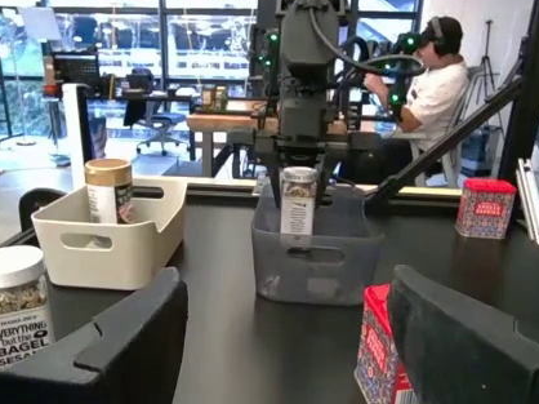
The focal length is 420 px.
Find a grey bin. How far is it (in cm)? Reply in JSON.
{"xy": [313, 269], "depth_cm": 47.7}
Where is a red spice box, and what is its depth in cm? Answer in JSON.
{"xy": [485, 207], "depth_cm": 66.6}
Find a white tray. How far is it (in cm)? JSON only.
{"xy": [87, 263], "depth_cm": 49.9}
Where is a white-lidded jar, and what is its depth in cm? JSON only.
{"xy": [9, 269], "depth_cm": 32.7}
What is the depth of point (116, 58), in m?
3.715
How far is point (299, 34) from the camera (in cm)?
40.6
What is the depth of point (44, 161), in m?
3.868
